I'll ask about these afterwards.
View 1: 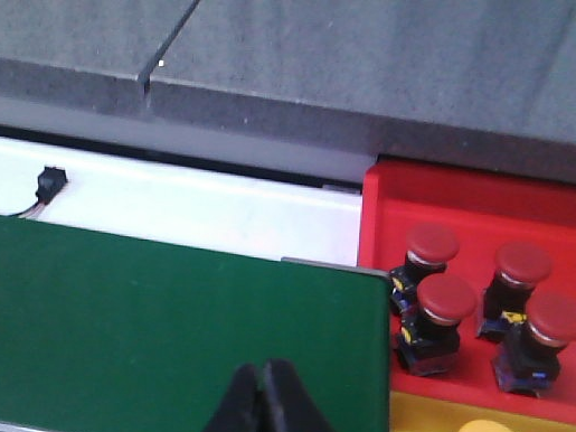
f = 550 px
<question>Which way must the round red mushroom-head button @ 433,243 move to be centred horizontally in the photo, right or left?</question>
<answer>left</answer>
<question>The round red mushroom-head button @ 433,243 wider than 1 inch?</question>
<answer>Yes</answer>
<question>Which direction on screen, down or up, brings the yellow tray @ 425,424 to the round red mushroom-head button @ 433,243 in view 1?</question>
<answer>up</answer>
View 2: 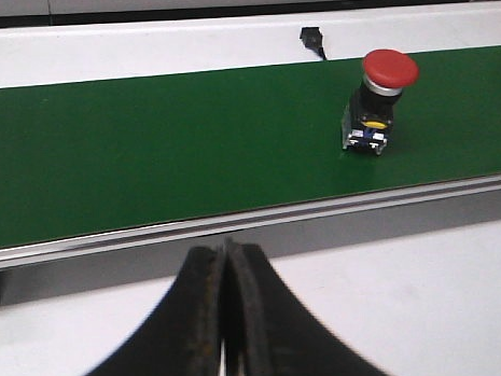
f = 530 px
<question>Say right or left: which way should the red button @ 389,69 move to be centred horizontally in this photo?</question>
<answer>left</answer>
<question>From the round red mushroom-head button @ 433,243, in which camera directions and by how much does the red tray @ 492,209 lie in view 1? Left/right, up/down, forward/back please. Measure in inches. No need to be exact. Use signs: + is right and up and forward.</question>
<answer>4, 1, 5</answer>
